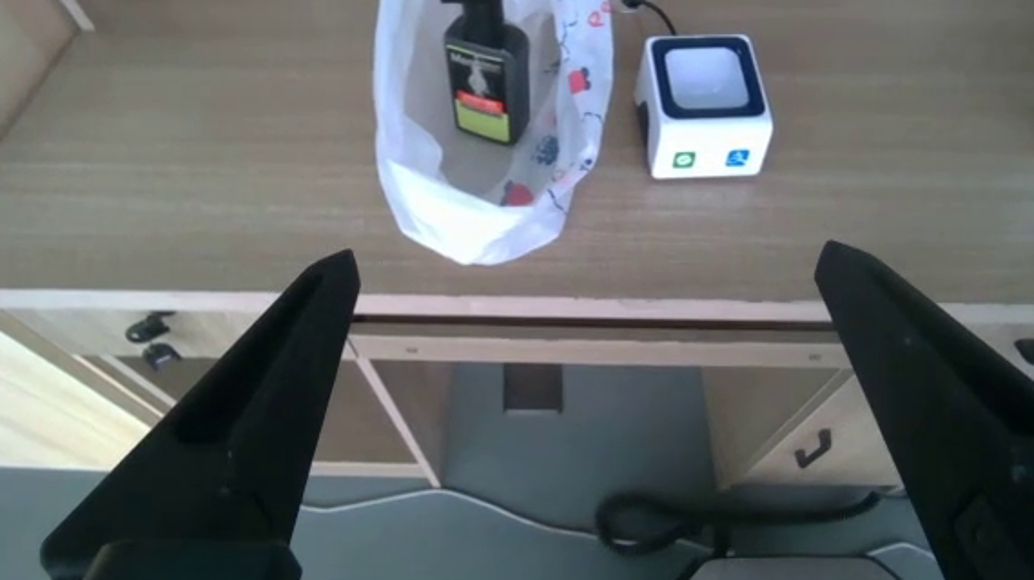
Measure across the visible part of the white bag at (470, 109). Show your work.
Physical span ≈ 17.0 cm
Edge pixels: (376, 109), (604, 109)
Apparent span = 604 - 376 = 228 px
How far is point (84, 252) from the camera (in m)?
0.460
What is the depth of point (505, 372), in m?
1.164
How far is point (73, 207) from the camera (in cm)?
48.6
